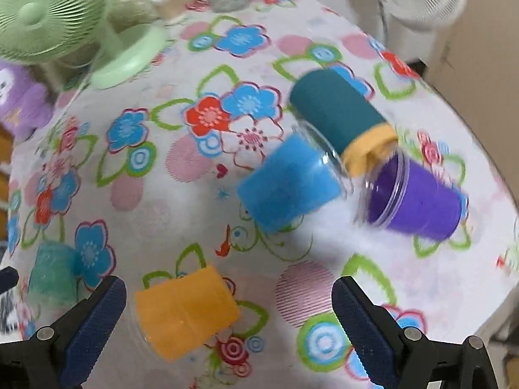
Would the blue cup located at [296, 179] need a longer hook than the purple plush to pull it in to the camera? No
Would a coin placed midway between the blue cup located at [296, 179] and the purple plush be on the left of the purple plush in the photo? No
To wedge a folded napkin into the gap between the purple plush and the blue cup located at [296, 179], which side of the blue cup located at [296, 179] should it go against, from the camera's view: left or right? Left
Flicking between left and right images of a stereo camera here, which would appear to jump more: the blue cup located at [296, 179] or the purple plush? The blue cup
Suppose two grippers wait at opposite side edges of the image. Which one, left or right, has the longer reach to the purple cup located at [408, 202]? Left
